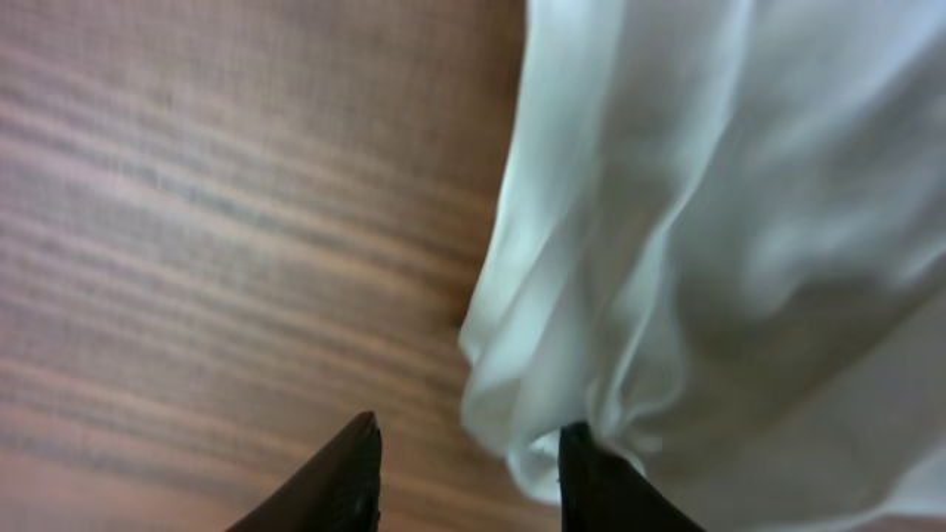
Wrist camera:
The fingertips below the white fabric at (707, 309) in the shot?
yes
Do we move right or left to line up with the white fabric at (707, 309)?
right
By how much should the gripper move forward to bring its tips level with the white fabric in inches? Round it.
1
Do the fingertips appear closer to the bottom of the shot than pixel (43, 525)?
no
